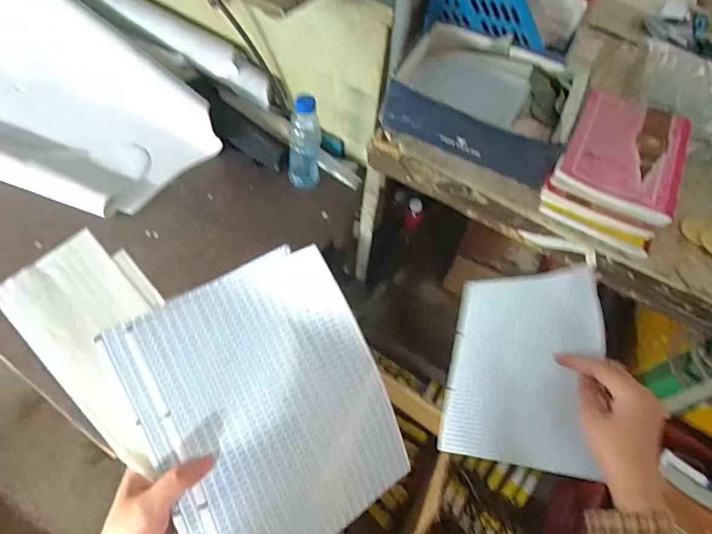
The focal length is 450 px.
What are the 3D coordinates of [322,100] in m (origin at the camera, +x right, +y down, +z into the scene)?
(-0.076, -0.375, 1.020)

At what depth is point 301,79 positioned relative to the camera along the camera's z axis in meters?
0.998

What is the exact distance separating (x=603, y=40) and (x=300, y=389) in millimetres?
1107

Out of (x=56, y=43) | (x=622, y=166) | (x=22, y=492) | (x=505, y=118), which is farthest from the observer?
(x=22, y=492)

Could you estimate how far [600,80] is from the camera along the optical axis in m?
0.979

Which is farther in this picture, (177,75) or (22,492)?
(22,492)

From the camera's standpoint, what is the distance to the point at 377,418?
0.357 metres

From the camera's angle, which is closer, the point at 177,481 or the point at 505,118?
the point at 177,481

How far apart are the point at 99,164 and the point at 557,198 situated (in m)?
0.917

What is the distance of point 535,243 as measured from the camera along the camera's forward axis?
29.92 inches

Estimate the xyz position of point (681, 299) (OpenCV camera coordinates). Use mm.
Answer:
(482, 49, 671)

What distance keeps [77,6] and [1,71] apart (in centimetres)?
24.4

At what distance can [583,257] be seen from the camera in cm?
72.5

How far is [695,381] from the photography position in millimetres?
994

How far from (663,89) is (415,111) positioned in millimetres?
496

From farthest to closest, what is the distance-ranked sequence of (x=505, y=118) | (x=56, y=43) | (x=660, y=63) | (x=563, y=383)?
1. (x=56, y=43)
2. (x=660, y=63)
3. (x=505, y=118)
4. (x=563, y=383)

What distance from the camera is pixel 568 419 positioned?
42.3cm

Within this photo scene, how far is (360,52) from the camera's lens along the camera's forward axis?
0.897 metres

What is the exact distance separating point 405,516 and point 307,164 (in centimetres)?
84.6

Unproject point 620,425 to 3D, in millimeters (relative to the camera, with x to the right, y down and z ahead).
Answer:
(213, 128, 365)

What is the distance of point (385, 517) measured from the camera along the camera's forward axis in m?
1.055

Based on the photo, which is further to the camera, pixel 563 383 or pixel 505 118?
pixel 505 118

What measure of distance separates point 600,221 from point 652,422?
0.415 m
